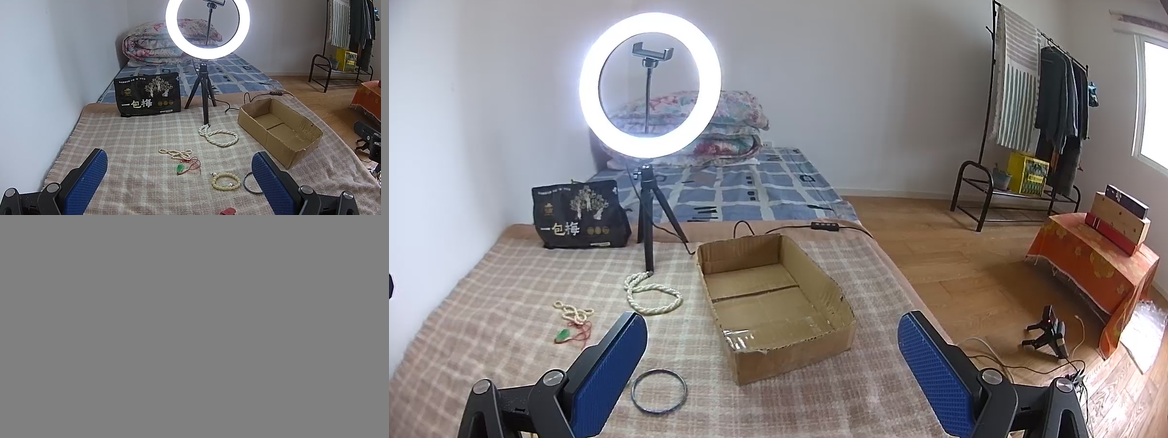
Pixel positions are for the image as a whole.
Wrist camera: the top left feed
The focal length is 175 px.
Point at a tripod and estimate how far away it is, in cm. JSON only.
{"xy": [204, 76], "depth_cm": 57.4}
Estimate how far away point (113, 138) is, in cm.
52.0
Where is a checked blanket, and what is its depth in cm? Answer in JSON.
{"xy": [135, 206], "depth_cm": 31.4}
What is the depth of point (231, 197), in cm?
32.5
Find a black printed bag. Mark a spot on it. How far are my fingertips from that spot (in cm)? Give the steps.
Where the fingertips would meet: pixel (177, 147), depth ≈ 13.1 cm
Black printed bag: pixel (147, 98), depth ≈ 62.0 cm
Forward = object depth − fingertip depth = 62.0 − 13.1 = 48.9 cm
Right of the fingertips ≈ -10.7 cm
Down from the fingertips ≈ -4.7 cm
Straight-line distance = √(forward² + right² + down²) = √(48.9² + (-10.7)² + (-4.7)²) = 50.3 cm
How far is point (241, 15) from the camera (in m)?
0.46
